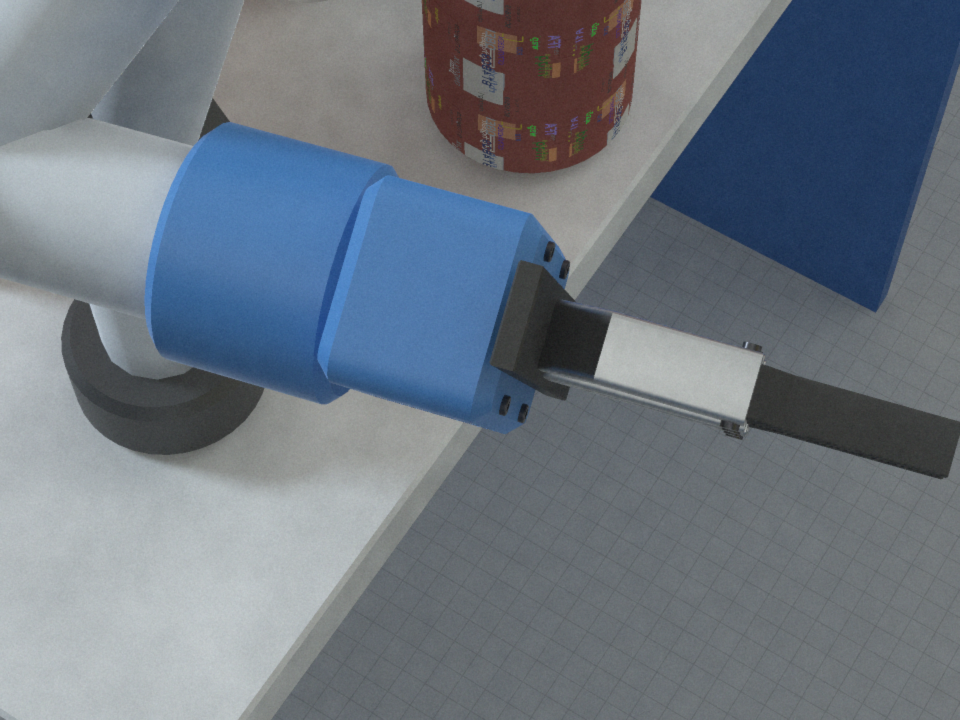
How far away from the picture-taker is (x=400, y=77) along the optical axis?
888 millimetres

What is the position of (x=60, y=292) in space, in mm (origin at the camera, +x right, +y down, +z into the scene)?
(-105, -17, 515)

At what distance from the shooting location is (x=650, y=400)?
0.485 metres

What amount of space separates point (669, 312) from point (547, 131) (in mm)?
849

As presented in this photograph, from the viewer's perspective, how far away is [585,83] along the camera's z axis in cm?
81.2

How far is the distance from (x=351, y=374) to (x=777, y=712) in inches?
42.83

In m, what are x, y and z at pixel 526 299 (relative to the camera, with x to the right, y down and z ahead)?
(0.010, -0.013, 0.447)

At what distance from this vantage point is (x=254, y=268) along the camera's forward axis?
48.1cm

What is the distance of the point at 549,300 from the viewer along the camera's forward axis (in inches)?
18.43

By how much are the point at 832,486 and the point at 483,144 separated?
814mm

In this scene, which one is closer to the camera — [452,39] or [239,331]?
[239,331]

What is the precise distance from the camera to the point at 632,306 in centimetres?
167.2

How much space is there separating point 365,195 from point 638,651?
3.570ft

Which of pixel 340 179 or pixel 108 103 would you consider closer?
pixel 340 179

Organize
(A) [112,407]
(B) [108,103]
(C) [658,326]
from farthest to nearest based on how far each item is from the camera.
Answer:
(A) [112,407] → (B) [108,103] → (C) [658,326]

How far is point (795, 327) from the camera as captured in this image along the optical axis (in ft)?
5.451

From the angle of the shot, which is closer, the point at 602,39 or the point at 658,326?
the point at 658,326

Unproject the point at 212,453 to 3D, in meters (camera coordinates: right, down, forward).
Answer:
(-0.103, 0.036, 0.798)

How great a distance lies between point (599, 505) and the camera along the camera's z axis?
5.195ft

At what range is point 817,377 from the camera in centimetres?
163.8

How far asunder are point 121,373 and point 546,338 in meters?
0.333

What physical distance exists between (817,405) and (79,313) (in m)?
0.390

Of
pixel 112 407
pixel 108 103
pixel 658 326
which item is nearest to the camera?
pixel 658 326
